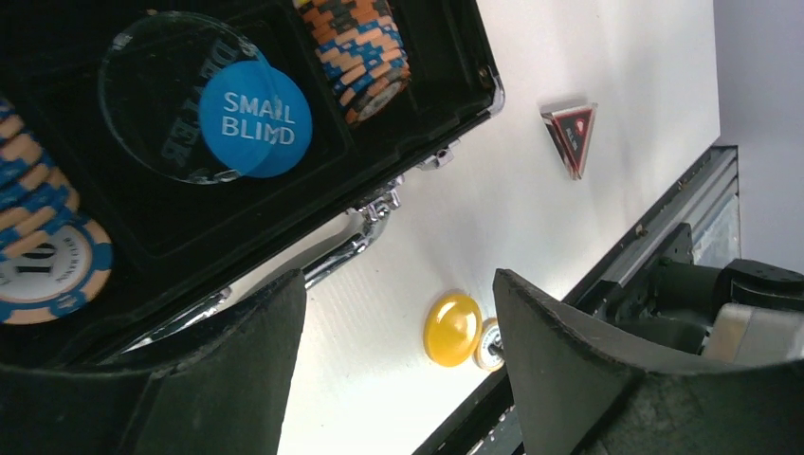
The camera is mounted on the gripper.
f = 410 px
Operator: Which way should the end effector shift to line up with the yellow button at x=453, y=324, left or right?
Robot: Right, as far as I can tell.
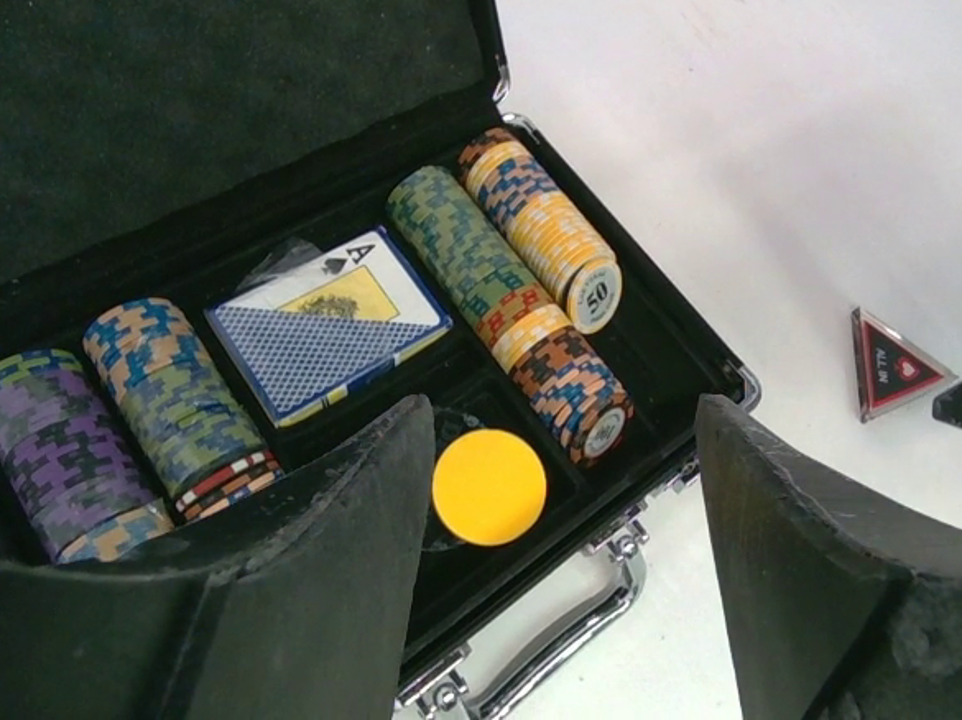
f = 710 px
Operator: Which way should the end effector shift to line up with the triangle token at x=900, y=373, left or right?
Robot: Right, as far as I can tell.
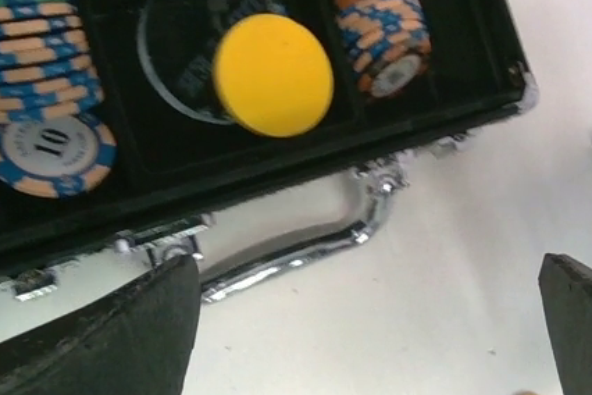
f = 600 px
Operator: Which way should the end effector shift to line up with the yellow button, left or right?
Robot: Left, as far as I can tell.
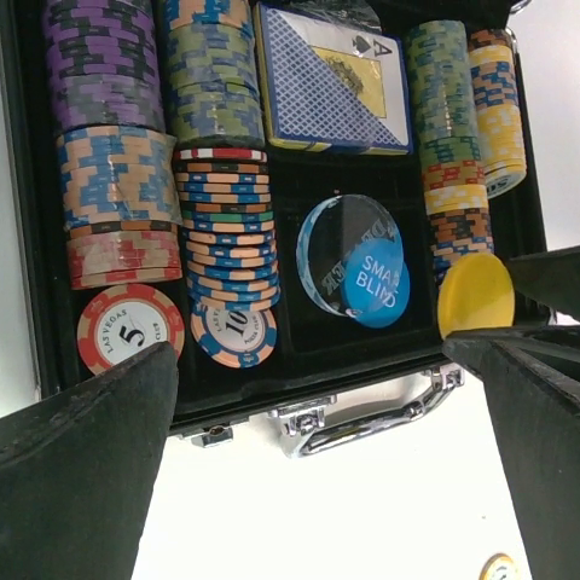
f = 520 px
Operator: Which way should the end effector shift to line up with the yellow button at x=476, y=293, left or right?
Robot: Right, as far as I can tell.
